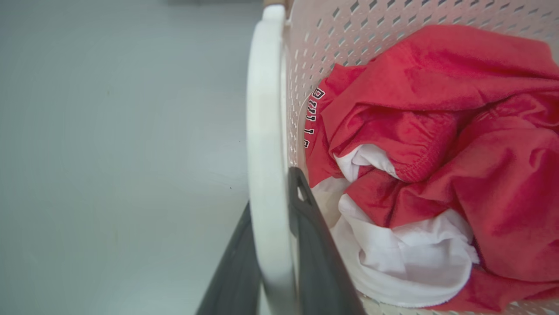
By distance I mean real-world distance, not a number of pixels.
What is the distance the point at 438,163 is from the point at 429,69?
0.07 meters

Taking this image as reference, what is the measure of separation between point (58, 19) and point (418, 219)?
52.7cm

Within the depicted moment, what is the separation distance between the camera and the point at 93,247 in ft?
0.87

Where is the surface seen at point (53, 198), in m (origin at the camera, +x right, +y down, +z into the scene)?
(-0.311, 0.042, 0.277)

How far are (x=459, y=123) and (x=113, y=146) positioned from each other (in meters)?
0.38

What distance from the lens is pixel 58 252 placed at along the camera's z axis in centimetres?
27.1

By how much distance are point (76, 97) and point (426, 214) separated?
438mm

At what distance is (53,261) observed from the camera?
10.66 inches

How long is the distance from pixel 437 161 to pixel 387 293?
10.1 cm

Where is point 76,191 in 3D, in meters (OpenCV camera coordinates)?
(-0.275, 0.032, 0.277)

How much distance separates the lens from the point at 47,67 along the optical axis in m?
0.29

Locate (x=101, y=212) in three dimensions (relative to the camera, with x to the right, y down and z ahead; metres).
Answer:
(-0.232, 0.059, 0.269)

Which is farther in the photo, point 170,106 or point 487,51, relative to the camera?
point 170,106

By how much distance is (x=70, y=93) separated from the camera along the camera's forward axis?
29.0 centimetres

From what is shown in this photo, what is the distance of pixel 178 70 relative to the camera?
0.29 m

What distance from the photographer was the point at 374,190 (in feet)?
0.55

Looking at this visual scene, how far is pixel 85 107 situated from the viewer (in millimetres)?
289

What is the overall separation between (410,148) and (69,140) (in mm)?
411

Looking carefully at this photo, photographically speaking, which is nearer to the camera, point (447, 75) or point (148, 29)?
point (447, 75)

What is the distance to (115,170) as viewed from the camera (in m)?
0.28

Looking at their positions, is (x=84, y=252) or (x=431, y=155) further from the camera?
(x=84, y=252)
